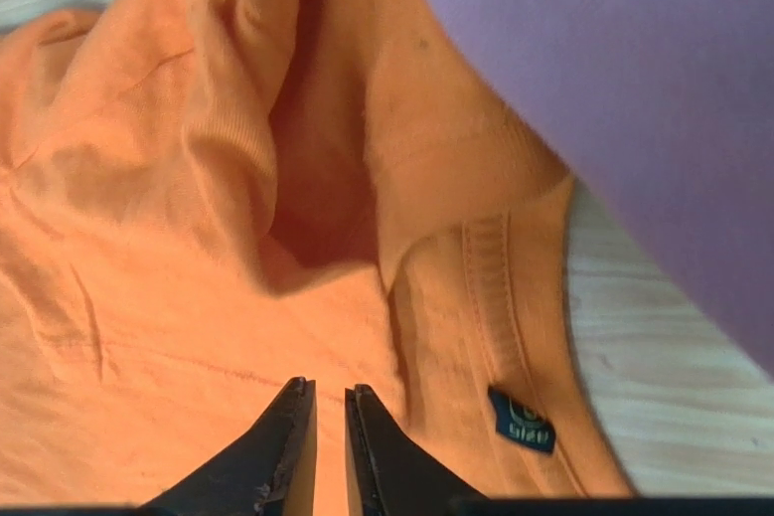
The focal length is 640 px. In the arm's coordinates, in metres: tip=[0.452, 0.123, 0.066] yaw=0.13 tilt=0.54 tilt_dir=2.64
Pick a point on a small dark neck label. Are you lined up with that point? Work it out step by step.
Small dark neck label: at (520, 423)
Going straight down, the gripper lands at: (388, 305)
Offset right in the picture: about 0.041 m
Offset up in the picture: about -0.024 m
Picture right, in the arm's axes = (cos(yaw), sin(yaw)) = (cos(0.13), sin(0.13)) = (0.992, 0.130)
Picture up, in the arm's axes = (-sin(yaw), cos(yaw)) = (-0.130, 0.992)
Move = offset right * picture right + offset up * picture up = 0.041 * (0.992, 0.130) + (-0.024) * (-0.130, 0.992) = (0.044, -0.018) m
Target = tip + move = (0.452, 0.123) + (0.044, -0.018) = (0.496, 0.105) m
Length of the move = sqrt(0.044^2 + (-0.018)^2) = 0.048 m
Lined up (within 0.02 m)? 0.048 >= 0.02, so no
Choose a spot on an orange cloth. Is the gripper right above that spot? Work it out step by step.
Orange cloth: at (229, 172)
Going straight down, the gripper lands at: (388, 305)
Offset right in the picture: about -0.025 m
Offset up in the picture: about 0.047 m
Picture right, in the arm's axes = (cos(yaw), sin(yaw)) = (cos(0.13), sin(0.13)) = (0.992, 0.130)
Picture up, in the arm's axes = (-sin(yaw), cos(yaw)) = (-0.130, 0.992)
Move = offset right * picture right + offset up * picture up = -0.025 * (0.992, 0.130) + 0.047 * (-0.130, 0.992) = (-0.031, 0.043) m
Target = tip + move = (0.452, 0.123) + (-0.031, 0.043) = (0.421, 0.166) m
Length of the move = sqrt((-0.031)^2 + 0.043^2) = 0.053 m
Lined up (within 0.02 m)? 0.053 >= 0.02, so no
